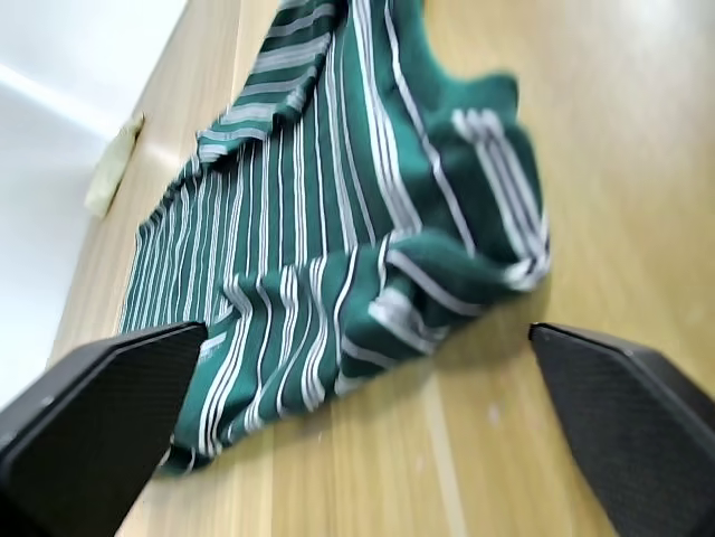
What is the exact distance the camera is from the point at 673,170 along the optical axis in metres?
0.088

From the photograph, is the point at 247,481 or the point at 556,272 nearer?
the point at 556,272

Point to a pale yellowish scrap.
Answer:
[113,168]

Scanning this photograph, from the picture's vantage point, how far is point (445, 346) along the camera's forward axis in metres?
0.117

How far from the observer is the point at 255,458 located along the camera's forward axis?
0.163 metres

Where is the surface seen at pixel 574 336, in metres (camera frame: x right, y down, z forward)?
(0.046, 0.010, 0.073)

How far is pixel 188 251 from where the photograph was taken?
28.6cm

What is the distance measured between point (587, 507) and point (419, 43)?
0.171 metres

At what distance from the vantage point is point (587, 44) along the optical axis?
111mm

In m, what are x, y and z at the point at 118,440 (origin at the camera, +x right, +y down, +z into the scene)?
(-0.045, 0.027, 0.062)

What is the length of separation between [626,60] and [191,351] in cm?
15.2

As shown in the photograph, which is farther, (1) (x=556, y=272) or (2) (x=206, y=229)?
(2) (x=206, y=229)

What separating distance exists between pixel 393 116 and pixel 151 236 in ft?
1.129

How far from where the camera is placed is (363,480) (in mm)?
123

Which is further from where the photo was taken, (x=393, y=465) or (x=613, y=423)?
(x=393, y=465)

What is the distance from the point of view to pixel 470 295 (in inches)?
3.86

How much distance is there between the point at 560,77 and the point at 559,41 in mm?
15

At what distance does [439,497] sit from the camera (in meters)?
0.104
